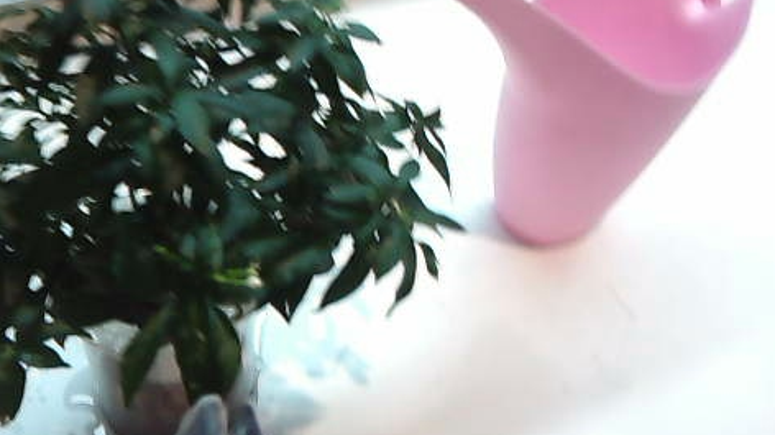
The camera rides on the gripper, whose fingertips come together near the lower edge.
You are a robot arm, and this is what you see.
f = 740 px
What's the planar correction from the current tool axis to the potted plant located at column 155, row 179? Left: 3.6 cm, down: 4.3 cm
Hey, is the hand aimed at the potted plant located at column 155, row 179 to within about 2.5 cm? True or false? False
